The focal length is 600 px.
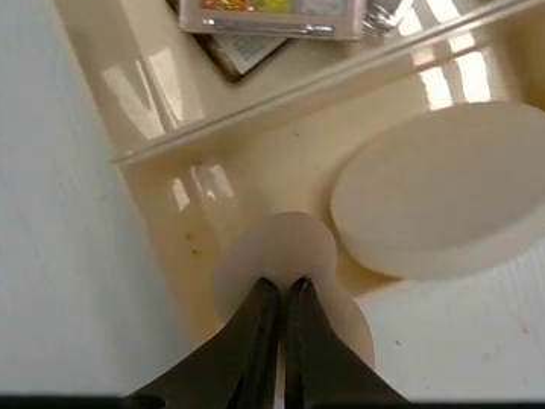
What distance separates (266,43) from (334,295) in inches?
5.36

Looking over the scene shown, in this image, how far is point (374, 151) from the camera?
0.248 metres

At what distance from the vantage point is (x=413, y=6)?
252mm

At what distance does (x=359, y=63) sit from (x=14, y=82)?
0.565 ft

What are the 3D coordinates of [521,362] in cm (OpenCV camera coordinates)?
(11.6, 7.3, 26.6)

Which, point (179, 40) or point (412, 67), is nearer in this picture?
point (412, 67)

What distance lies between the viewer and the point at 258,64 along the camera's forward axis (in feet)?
0.832

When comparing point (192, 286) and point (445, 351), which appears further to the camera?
point (445, 351)

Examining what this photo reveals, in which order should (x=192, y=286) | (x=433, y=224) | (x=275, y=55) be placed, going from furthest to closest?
(x=275, y=55) → (x=192, y=286) → (x=433, y=224)

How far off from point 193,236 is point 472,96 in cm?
13.4

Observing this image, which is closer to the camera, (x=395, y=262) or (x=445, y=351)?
(x=395, y=262)

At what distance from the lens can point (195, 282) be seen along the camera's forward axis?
0.229 m

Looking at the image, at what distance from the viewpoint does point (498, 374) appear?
267 mm

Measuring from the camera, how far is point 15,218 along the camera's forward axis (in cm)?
28.9

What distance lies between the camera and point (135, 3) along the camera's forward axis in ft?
0.883

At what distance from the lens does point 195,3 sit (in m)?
0.235

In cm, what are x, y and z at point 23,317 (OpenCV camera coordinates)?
(-12.0, 5.5, 29.3)

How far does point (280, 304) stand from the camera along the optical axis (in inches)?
5.14

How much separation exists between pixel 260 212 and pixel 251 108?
0.079 m

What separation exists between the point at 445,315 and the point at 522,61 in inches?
4.57

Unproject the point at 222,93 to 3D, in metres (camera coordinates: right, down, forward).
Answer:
(-0.022, -0.049, 0.267)

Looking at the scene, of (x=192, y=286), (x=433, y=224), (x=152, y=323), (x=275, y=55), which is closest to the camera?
(x=433, y=224)

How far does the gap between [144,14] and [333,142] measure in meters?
0.100
